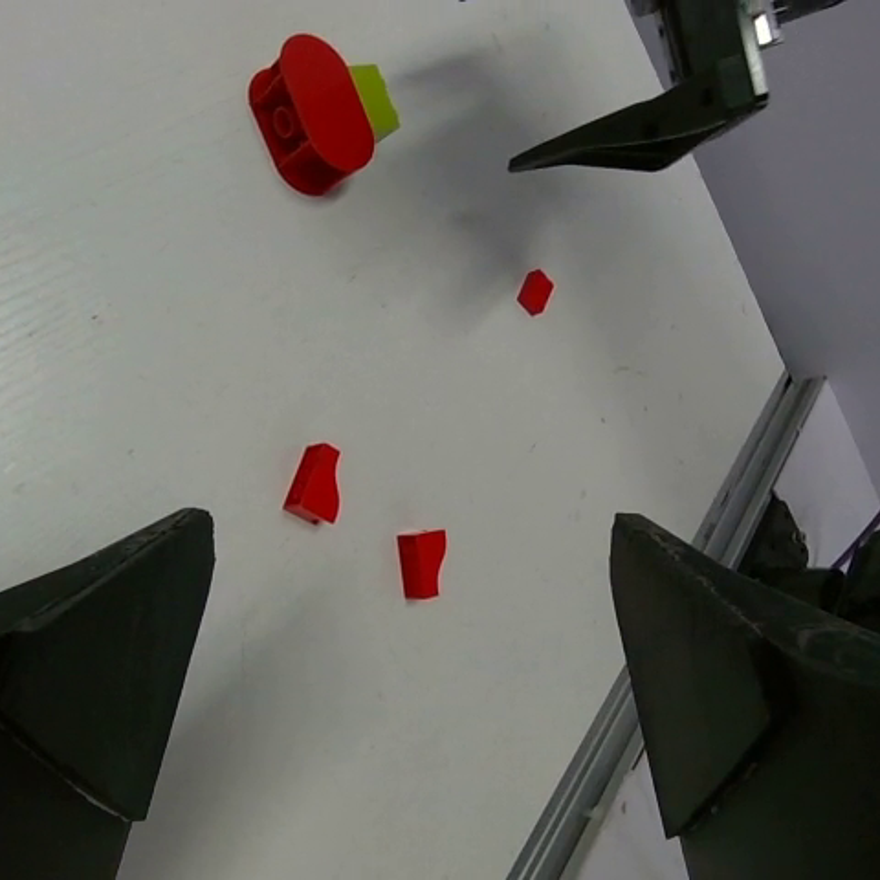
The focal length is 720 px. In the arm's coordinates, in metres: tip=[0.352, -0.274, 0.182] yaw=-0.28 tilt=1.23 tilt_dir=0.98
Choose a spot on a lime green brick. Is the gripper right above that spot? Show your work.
Lime green brick: at (367, 81)
Spot straight below the gripper: (127, 565)
Gap right in the picture ≈ 0.075 m
Gap up in the picture ≈ 0.232 m
Picture right, in the arm's axes = (cos(yaw), sin(yaw)) = (cos(-0.28), sin(-0.28)) = (0.961, -0.276)
Picture up, in the arm's axes = (-sin(yaw), cos(yaw)) = (0.276, 0.961)
Move = gap right × picture right + gap up × picture up = 0.075 × (0.961, -0.276) + 0.232 × (0.276, 0.961) = (0.136, 0.202) m
Goal = tip + move = (0.352, -0.274) + (0.136, 0.202) = (0.488, -0.072) m
Distance to move = √(0.136² + 0.202²) = 0.244 m
Lined up (within 0.02 m)? 0.244 ≥ 0.02, so no
